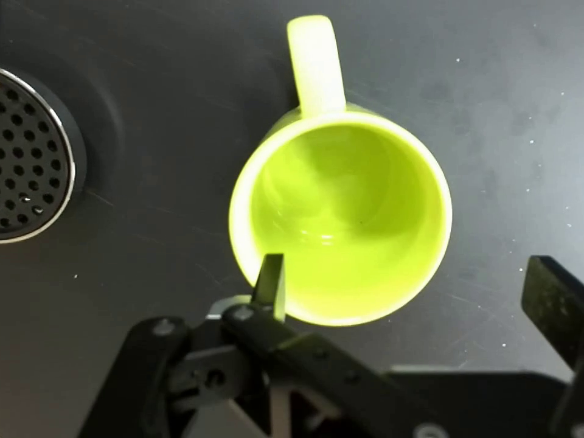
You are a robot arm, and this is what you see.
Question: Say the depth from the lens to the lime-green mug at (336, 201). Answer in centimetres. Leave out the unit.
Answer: 25.5

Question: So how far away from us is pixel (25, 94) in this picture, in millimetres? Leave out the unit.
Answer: 219

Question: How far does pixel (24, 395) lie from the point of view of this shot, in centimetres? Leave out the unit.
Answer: 31.8

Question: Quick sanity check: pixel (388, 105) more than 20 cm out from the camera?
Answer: yes

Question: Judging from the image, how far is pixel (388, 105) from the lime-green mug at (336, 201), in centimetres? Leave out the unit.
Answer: 6.1

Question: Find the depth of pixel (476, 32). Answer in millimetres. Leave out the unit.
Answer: 234

